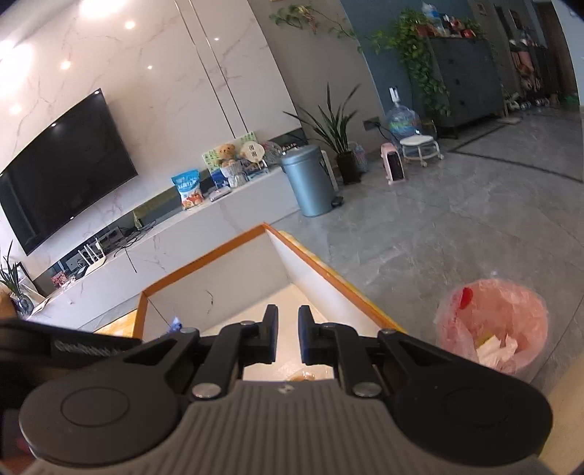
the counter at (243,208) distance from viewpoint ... 168.8 cm
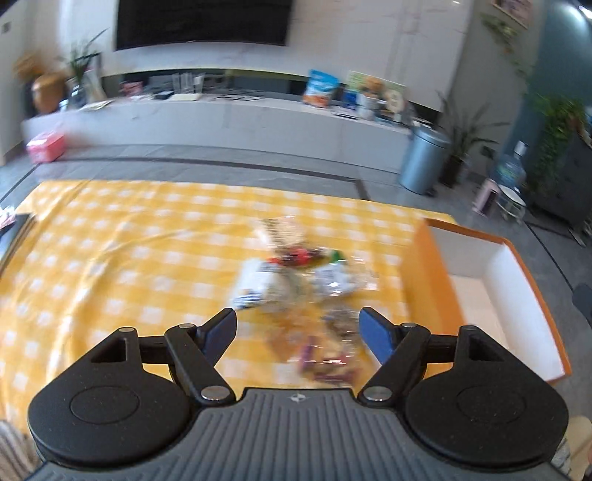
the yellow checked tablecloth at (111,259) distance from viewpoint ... 37.9 cm
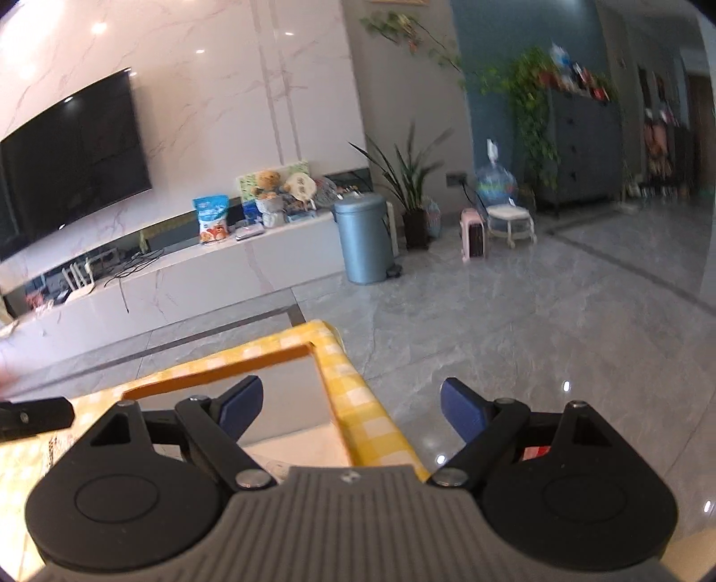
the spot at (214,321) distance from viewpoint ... 150.1 cm
